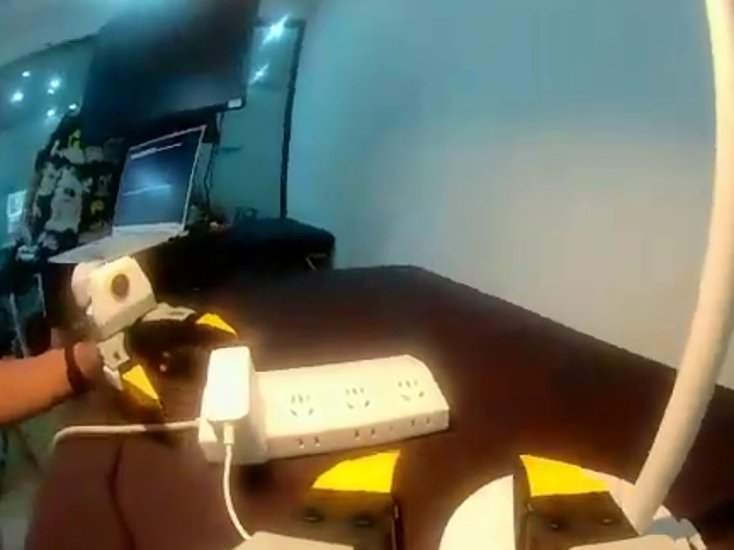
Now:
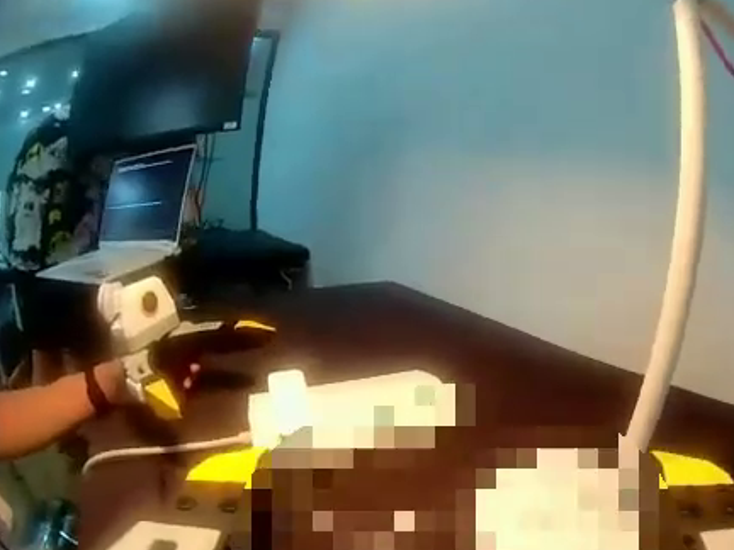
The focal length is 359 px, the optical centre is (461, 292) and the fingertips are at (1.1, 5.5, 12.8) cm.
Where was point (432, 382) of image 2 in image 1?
[417, 369]
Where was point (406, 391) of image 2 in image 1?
[385, 377]
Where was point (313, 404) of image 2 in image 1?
[269, 390]
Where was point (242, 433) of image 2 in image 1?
[197, 418]
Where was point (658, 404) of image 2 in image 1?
[702, 411]
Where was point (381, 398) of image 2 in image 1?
[355, 383]
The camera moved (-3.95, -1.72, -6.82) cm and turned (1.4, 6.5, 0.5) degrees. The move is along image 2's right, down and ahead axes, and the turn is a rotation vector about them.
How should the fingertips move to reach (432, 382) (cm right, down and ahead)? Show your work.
In image 1: (417, 369)
Lens distortion: small
Corrected for the turn = (417, 369) rotated by (-1.4, -6.5, -0.5) degrees = (375, 381)
Shift in x = 375 - 432 = -57 px
Pixels from centre = 375 - 461 = -86 px
Depth = (focal length * move right - pixels from centre * move ahead) / shift = (359 * (-3.95) - (-86) * (-6.82)) / (-57) = (-1418.05 - 586.52) / (-57) = -2004.57 / (-57) = 35.2 cm
Right of the camera ~ -3.0 cm
Down from the camera ~ 9.1 cm
From the fingertips = (right, down, depth) - fingertips = (-3.0, 9.1, 35.2) - (1.1, 5.5, 12.8) = (-4.1, 3.6, 22.4) cm
Between the fingers? no
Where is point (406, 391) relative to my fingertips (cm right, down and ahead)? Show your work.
In image 1: (385, 377)
Lens distortion: small
Corrected for the turn = (385, 377) rotated by (-1.4, -6.5, -0.5) degrees = (341, 390)
Shift in x = 341 - 406 = -65 px
Pixels from centre = 341 - 461 = -120 px
Depth = (focal length * move right - pixels from centre * move ahead) / shift = (359 * (-3.95) - (-120) * (-6.82)) / (-65) = (-1418.05 - 818.4) / (-65) = -2236.45 / (-65) = 34.4 cm
Right of the camera ~ -5.5 cm
Down from the camera ~ 9.8 cm
From the fingertips = (right, down, depth) - fingertips = (-5.5, 9.8, 34.4) - (1.1, 5.5, 12.8) = (-6.6, 4.3, 21.6) cm
Between the fingers? no
